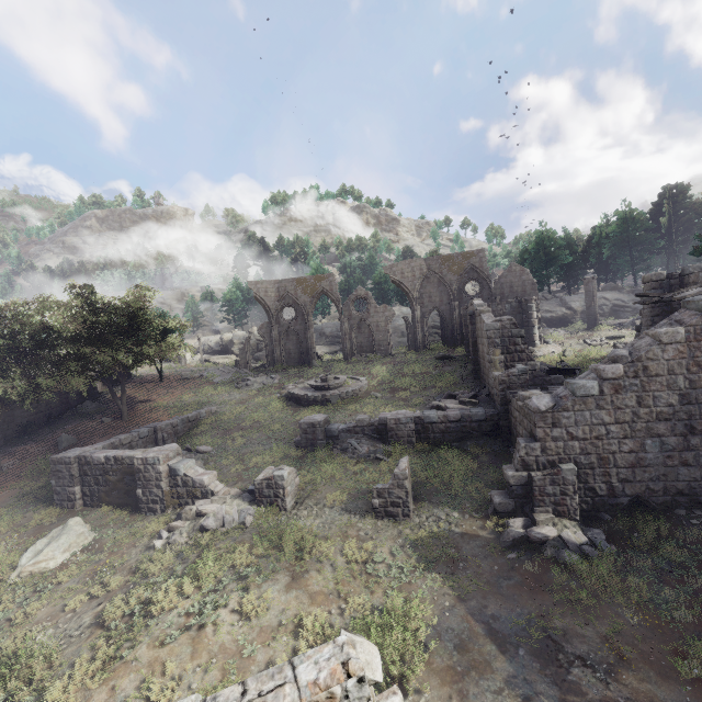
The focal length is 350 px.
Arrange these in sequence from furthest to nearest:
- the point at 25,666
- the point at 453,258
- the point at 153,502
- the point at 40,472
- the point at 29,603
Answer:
the point at 453,258
the point at 40,472
the point at 153,502
the point at 29,603
the point at 25,666

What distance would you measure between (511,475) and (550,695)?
5.74 metres

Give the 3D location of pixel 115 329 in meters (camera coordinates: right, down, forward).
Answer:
(-16.95, -1.54, 25.28)

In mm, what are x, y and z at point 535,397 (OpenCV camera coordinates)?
(6249, 1576, 11867)

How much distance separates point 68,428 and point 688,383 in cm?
3456

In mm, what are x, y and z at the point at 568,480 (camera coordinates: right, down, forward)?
(6940, 4143, 11188)

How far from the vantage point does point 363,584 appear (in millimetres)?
10070

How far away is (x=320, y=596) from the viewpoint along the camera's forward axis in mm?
9445

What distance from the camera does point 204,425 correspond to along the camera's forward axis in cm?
2392

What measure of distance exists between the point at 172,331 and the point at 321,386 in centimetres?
1809

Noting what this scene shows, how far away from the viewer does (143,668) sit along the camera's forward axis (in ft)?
24.1

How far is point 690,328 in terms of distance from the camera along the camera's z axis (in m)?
10.5

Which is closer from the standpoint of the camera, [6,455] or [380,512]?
[380,512]

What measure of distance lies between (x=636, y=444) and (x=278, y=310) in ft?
111

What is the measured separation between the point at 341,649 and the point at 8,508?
20824 mm

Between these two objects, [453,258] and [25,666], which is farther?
[453,258]

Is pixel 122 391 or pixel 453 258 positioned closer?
pixel 122 391

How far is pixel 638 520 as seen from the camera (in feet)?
35.8

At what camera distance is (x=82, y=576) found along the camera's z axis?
1169cm

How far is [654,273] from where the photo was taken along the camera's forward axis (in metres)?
18.4

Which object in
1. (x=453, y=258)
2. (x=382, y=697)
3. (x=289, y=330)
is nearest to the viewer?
(x=382, y=697)

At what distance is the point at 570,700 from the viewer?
6.80m

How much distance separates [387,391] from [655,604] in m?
18.4
